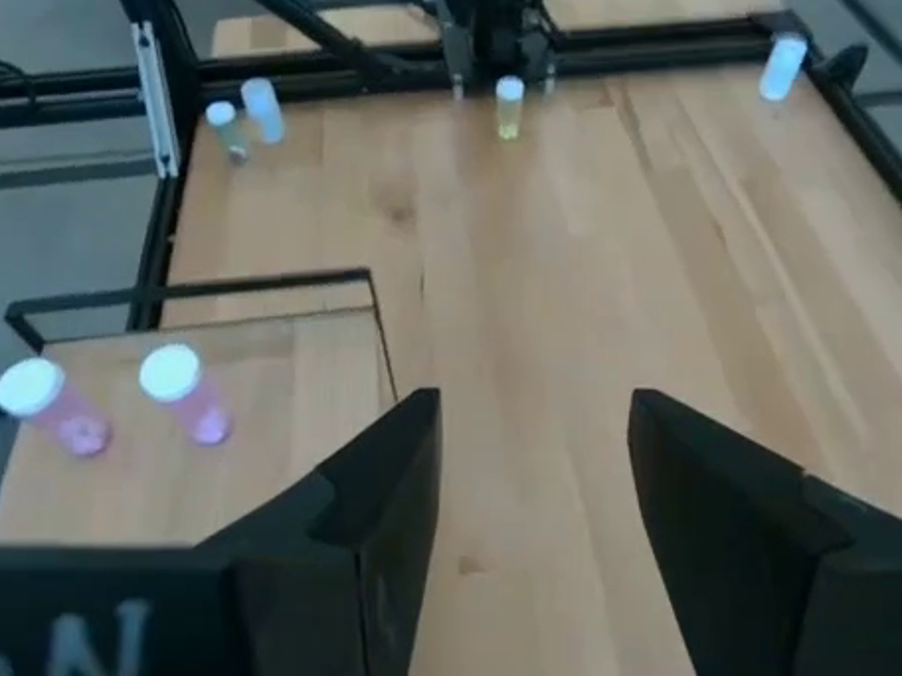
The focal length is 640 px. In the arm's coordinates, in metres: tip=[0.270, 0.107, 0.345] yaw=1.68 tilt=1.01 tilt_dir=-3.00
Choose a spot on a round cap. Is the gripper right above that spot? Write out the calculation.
Round cap: pixel (28, 384)
Where the gripper would land: below the picture
Offset right in the picture ≈ -0.221 m
Offset up in the picture ≈ 0.099 m
Picture right, in the arm's axes = (cos(yaw), sin(yaw)) = (cos(1.68), sin(1.68)) = (-0.109, 0.994)
Picture up, in the arm's axes = (-sin(yaw), cos(yaw)) = (-0.994, -0.109)
Move = offset right · picture right + offset up · picture up = -0.221 · (-0.109, 0.994) + 0.099 · (-0.994, -0.109) = (-0.074, -0.230) m
New position = tip + move = (0.270, 0.107) + (-0.074, -0.230) = (0.196, -0.123) m
Length of the move = √((-0.074)² + (-0.230)²) = 0.242 m
Lined up (within 0.02 m)? 0.242 ≥ 0.02, so no
